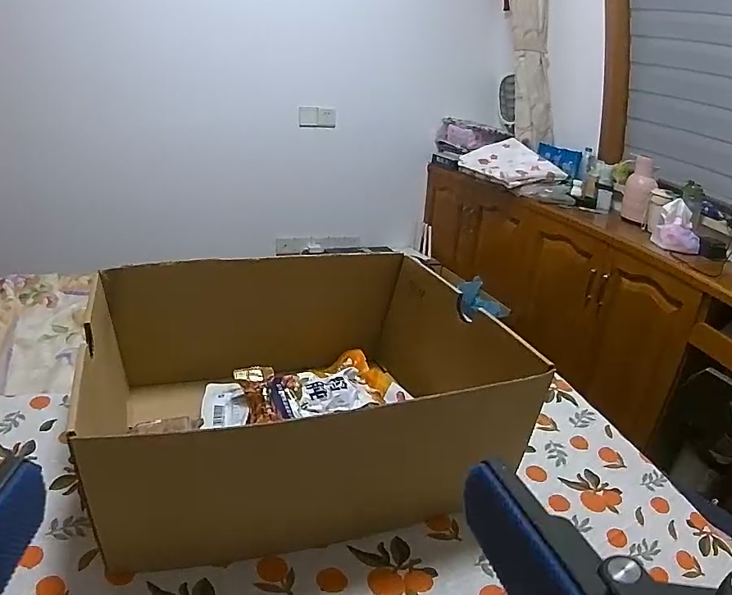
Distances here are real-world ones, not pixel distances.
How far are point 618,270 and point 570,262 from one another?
22.2cm

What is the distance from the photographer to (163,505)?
0.795 ft

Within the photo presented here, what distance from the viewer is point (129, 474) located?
224 mm

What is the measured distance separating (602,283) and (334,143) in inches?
51.72

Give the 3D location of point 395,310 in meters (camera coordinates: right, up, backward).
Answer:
(0.031, -0.013, -0.522)

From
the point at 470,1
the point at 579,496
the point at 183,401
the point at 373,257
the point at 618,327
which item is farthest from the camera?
the point at 470,1

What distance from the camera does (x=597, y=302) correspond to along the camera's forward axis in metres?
1.551

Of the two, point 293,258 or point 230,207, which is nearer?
point 293,258

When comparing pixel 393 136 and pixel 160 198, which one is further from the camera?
pixel 393 136

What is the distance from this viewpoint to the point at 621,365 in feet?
4.794

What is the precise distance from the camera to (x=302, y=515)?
28.7 cm

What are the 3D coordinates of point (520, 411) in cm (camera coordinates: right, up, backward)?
(10.9, -7.6, -32.9)

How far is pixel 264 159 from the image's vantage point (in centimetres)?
211.7

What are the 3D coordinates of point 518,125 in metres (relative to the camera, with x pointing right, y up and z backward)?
(0.711, 0.758, -2.110)

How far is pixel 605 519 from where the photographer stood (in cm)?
36.0

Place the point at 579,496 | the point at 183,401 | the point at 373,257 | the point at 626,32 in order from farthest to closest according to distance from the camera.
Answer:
the point at 626,32 > the point at 373,257 > the point at 183,401 > the point at 579,496

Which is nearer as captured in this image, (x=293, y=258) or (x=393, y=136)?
(x=293, y=258)

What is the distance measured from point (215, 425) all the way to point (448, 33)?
235.8 cm

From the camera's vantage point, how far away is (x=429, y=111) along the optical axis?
2338 mm

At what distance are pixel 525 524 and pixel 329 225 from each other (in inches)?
91.81

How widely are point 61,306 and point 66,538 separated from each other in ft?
3.402

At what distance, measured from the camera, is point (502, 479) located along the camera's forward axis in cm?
10.1

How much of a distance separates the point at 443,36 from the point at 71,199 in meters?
1.879
